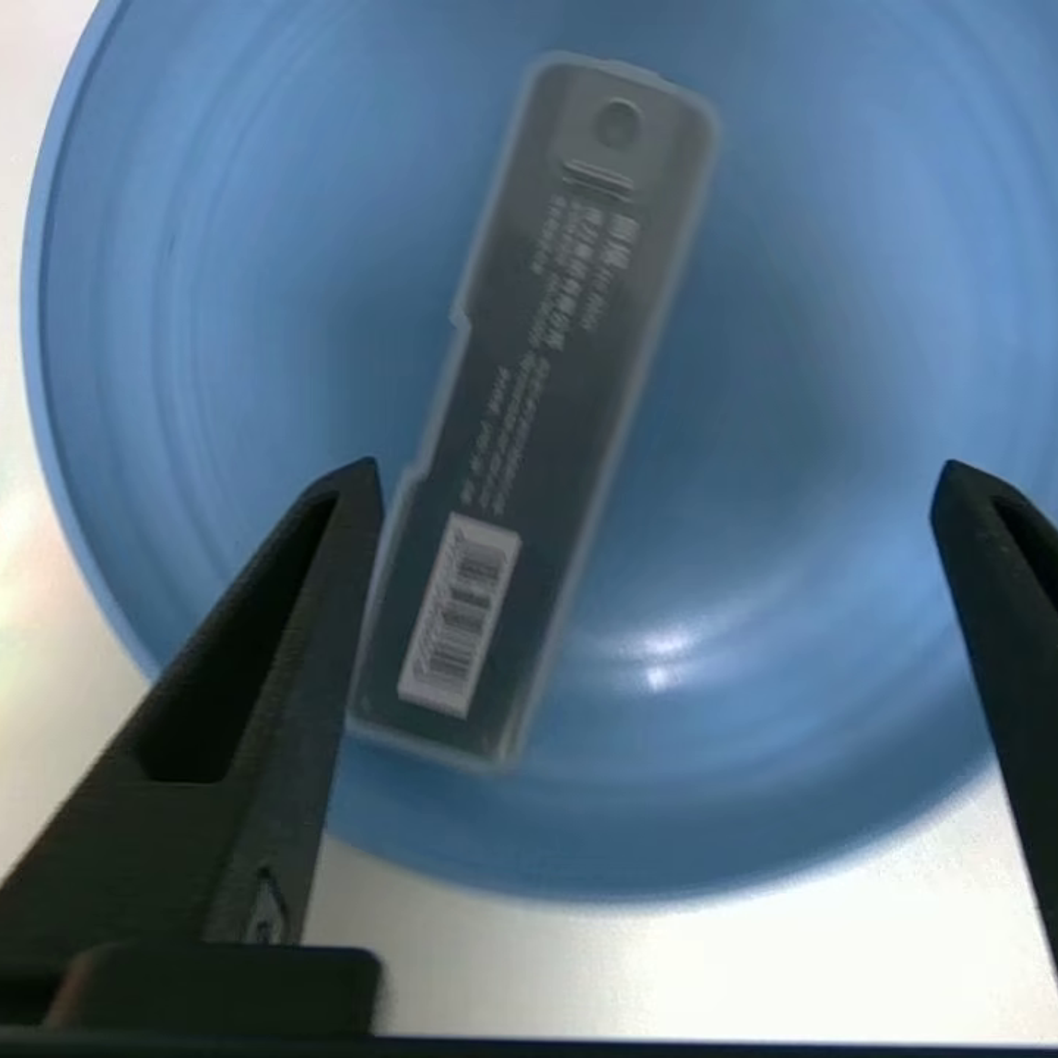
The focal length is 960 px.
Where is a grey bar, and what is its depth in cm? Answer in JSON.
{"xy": [542, 406], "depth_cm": 17.0}
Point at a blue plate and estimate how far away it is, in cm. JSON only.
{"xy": [944, 294], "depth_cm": 18.5}
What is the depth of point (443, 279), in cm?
18.6
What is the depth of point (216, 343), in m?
0.184
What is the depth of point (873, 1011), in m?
0.204
